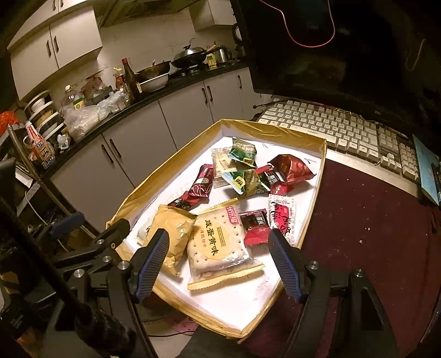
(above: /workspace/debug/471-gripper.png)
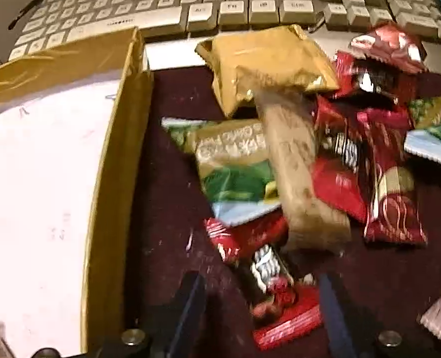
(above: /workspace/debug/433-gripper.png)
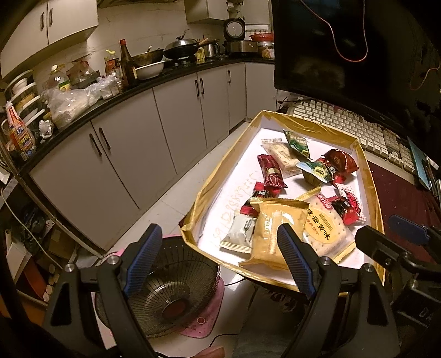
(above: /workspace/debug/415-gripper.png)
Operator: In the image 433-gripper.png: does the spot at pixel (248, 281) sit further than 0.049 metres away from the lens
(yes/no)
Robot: yes
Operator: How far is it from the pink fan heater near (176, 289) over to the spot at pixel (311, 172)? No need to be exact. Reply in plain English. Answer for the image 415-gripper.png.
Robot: About 0.44 metres.
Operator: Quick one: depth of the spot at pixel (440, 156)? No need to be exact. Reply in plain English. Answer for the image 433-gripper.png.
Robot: Looks like 0.12 metres.
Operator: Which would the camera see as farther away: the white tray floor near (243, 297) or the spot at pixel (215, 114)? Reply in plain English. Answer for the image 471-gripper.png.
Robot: The more distant is the spot at pixel (215, 114).
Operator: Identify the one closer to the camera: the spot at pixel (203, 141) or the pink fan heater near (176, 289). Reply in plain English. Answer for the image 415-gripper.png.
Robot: The pink fan heater near (176, 289), I think.
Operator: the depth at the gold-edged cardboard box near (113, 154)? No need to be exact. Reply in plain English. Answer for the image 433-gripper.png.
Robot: Its depth is about 0.13 metres.
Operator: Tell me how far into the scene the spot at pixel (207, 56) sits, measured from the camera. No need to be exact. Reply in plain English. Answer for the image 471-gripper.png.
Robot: 1.30 metres from the camera.
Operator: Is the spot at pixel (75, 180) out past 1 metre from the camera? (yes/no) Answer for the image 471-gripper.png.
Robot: no
